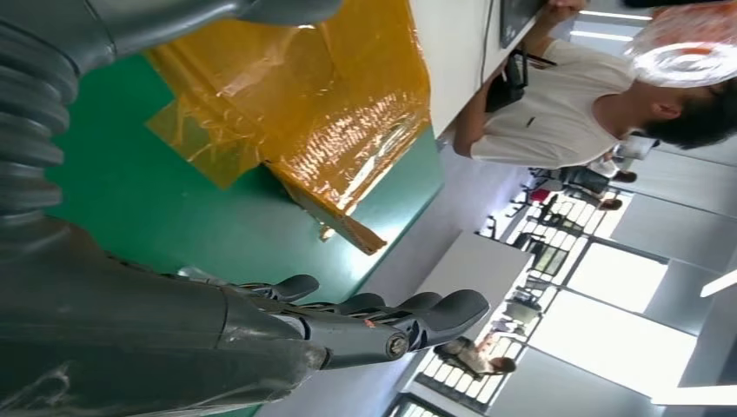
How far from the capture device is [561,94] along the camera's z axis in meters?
0.848

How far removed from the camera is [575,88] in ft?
2.758

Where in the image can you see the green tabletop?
(174, 200)

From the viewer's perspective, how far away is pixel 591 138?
833mm

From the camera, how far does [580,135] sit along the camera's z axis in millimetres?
834

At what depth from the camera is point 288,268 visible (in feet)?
1.664
